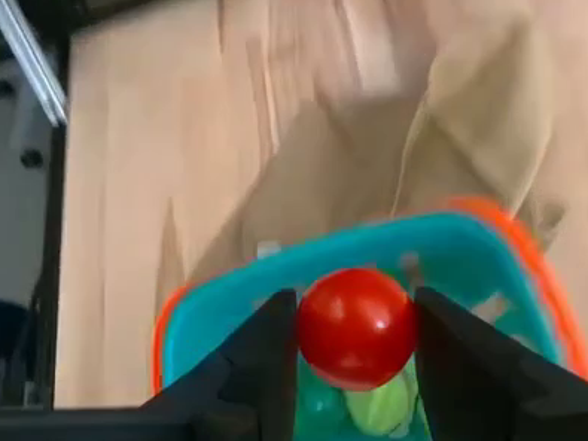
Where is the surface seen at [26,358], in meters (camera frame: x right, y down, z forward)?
(-0.241, 0.124, 0.440)

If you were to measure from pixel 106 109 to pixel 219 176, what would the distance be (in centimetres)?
16.8

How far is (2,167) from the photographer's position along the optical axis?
178.3 centimetres

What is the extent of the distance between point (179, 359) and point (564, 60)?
1.171 ft

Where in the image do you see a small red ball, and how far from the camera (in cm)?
[356,325], 9.1 cm

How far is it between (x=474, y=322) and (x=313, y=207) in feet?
1.007

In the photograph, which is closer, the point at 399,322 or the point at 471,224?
the point at 399,322

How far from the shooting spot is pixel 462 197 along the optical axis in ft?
1.114

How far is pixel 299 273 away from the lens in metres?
0.288

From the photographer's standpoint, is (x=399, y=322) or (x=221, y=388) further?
(x=399, y=322)

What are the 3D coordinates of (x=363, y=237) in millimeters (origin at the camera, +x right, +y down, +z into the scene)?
(39, 10, 268)

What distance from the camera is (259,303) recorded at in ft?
1.037

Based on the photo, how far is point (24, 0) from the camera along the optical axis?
0.512 meters

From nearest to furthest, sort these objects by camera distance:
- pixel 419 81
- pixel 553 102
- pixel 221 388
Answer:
pixel 221 388
pixel 553 102
pixel 419 81

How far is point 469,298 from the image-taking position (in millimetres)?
322

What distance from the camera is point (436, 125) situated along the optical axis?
0.347 metres

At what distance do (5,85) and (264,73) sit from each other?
1.812 meters

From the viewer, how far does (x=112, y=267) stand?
1.462 feet
